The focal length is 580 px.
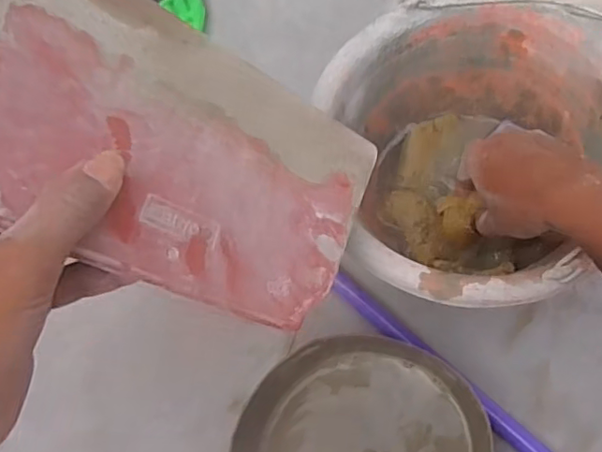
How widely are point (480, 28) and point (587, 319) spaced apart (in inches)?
10.97

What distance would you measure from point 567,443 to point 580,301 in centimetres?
12.7

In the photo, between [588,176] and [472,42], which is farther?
[472,42]

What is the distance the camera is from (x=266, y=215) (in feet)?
1.063

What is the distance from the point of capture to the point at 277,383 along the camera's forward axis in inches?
18.05

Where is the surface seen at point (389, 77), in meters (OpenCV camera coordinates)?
(0.079, -0.125, 0.482)

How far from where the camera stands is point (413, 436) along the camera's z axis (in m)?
0.456

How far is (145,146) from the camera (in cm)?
29.7

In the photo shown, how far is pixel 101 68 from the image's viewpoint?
0.297 meters

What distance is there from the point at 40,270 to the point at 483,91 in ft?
1.345

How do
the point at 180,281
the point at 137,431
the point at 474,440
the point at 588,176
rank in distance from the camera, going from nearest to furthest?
the point at 180,281 < the point at 588,176 < the point at 474,440 < the point at 137,431

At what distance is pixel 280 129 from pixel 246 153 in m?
0.035

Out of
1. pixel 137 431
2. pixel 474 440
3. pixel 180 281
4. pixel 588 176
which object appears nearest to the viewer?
pixel 180 281

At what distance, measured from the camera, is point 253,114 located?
342mm

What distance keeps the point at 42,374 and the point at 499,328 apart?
1.315 ft

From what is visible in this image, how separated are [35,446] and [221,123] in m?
0.357

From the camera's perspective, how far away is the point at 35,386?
546 mm

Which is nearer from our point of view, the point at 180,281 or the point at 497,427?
the point at 180,281

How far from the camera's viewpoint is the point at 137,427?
52.2cm

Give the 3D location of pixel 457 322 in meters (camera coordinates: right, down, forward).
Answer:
(0.143, 0.087, 0.497)

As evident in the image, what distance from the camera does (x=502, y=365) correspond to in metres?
0.492

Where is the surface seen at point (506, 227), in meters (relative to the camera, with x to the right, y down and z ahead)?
(0.142, 0.001, 0.376)

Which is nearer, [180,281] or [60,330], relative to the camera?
[180,281]
